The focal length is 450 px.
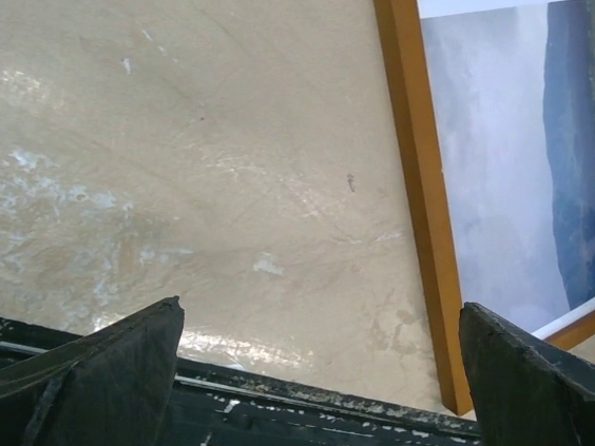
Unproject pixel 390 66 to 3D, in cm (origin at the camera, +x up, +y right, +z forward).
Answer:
(10.3, 6.2, 29.8)

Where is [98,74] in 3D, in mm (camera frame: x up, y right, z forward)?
(76, -100, 244)

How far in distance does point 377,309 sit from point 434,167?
0.11 metres

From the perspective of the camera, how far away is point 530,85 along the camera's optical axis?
34.1 cm

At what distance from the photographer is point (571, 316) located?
15.37 inches

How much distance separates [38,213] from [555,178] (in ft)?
1.21

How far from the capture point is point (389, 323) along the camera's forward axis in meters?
0.33

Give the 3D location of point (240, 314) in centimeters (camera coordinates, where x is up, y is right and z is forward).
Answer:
(-5.7, -3.5, 28.7)

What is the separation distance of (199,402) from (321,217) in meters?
0.14

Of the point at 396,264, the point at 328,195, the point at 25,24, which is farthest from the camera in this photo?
the point at 396,264

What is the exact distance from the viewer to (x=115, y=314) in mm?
261

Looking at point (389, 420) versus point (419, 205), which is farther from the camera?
point (389, 420)

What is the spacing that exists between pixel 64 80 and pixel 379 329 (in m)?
0.25

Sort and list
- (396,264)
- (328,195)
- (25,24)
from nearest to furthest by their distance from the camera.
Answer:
(25,24) → (328,195) → (396,264)

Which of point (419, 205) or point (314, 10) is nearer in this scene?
point (314, 10)

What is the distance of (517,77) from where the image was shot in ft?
1.10

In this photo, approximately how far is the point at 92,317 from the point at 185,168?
0.315ft

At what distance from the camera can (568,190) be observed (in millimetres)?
369

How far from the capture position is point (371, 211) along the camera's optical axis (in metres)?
0.31

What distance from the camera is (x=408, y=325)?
0.34 m

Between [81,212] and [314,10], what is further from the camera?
[314,10]

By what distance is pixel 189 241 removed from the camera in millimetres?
270

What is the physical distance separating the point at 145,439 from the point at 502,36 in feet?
1.12
